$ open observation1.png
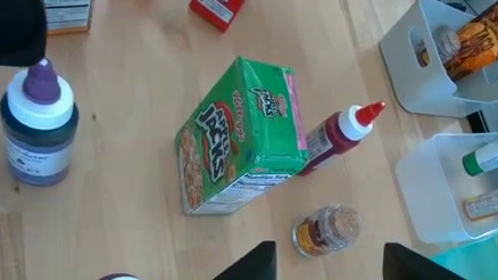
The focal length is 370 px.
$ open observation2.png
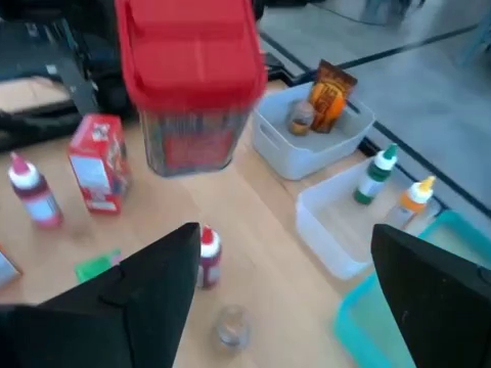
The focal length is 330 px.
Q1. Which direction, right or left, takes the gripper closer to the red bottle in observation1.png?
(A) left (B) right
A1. B

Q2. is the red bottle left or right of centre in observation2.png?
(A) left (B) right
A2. A

